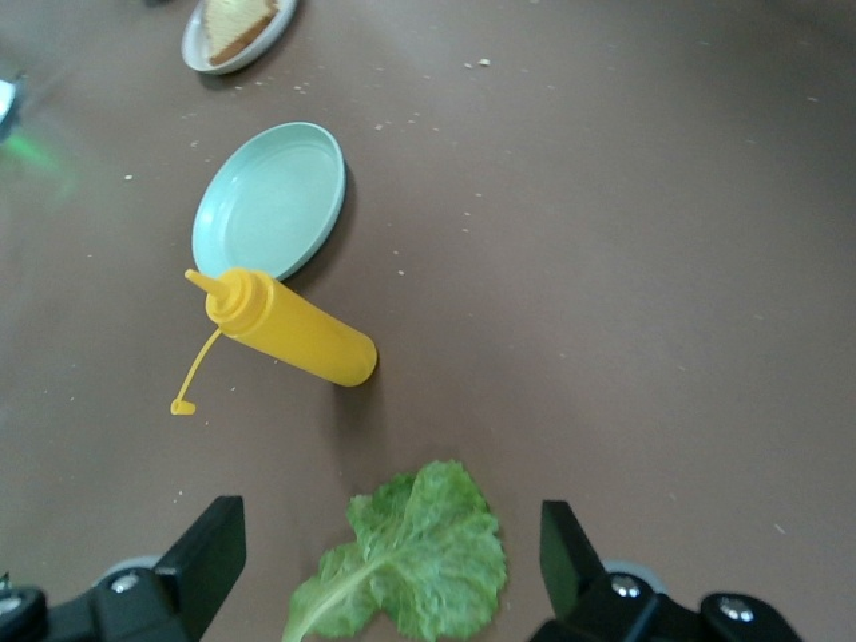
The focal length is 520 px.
(1) If the image is read out row by row starting from the top, is the bottle at column 250, row 306 reached after the lettuce at column 423, row 562?
1. yes
2. no
Solution: 2
(2) To shift a digital zoom from framing the bottle at column 250, row 306 to framing the lettuce at column 423, row 562, which horizontal direction must the view pan in the image, left or right?
1. left
2. right
Solution: 2
